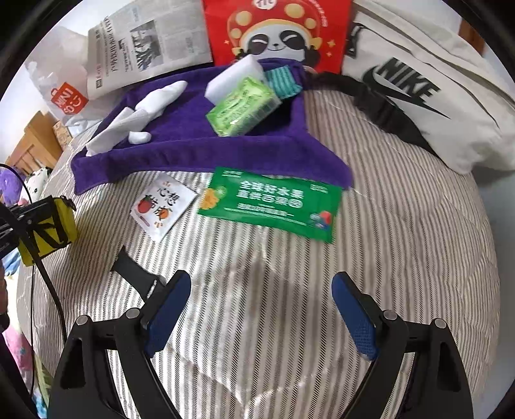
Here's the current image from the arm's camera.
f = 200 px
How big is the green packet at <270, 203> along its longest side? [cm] 12.4 cm
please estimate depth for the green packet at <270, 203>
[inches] 6.8 in
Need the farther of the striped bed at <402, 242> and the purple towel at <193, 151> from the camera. The purple towel
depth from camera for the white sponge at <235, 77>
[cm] 20.7 cm
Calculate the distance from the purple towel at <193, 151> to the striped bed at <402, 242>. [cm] 22.2 cm
